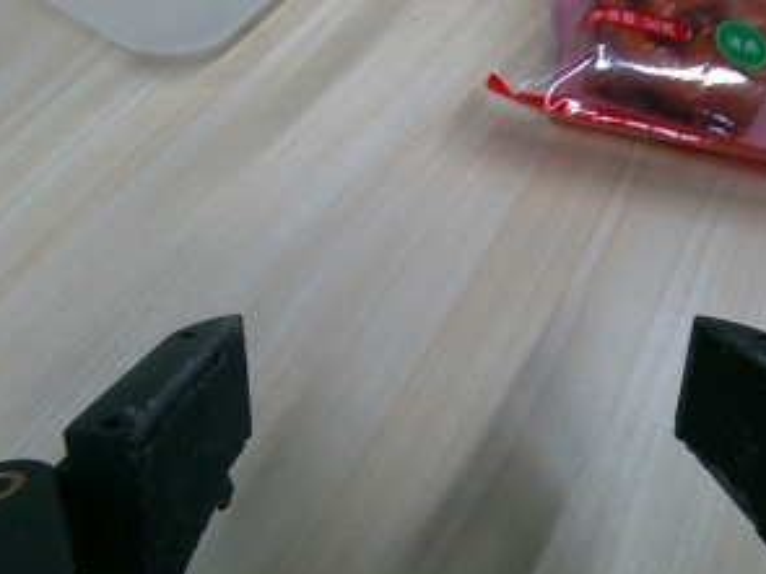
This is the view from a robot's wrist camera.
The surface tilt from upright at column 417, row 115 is 90 deg.
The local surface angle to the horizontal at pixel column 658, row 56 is 15 deg.
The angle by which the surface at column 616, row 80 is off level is 45 deg.
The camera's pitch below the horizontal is 64 deg.
